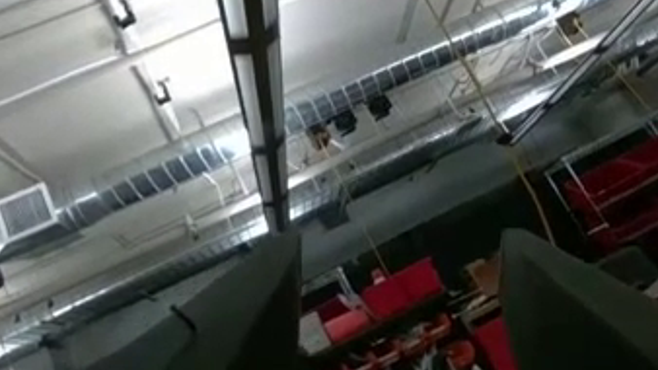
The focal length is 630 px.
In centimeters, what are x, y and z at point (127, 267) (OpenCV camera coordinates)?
(-164.9, 67.2, 522.6)

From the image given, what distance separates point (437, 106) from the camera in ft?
18.21

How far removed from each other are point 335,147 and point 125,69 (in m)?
2.19

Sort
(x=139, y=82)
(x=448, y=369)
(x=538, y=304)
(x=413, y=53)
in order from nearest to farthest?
(x=538, y=304), (x=448, y=369), (x=139, y=82), (x=413, y=53)

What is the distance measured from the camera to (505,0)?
4771mm

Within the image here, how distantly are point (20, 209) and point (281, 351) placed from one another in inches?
179.74

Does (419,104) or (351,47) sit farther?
(419,104)

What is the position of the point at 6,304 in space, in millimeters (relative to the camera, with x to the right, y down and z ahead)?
(-2515, 930, 4990)

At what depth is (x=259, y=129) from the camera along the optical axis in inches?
123.20

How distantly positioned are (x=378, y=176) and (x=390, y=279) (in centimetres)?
304.5

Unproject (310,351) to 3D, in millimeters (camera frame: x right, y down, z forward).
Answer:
(-67, 606, 2343)

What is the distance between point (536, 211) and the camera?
5207 millimetres

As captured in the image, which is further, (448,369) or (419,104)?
(419,104)

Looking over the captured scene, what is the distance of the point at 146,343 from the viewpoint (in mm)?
68

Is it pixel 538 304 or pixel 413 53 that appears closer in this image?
pixel 538 304

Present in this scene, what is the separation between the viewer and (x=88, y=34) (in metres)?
3.22

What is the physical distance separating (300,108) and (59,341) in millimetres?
2942

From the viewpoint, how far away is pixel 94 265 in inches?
204.88

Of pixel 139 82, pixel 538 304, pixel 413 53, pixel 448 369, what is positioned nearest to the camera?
pixel 538 304

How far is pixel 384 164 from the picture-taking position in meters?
5.40

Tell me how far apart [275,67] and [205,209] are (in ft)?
9.30

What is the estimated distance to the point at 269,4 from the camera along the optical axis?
2150mm

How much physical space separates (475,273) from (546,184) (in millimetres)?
1028
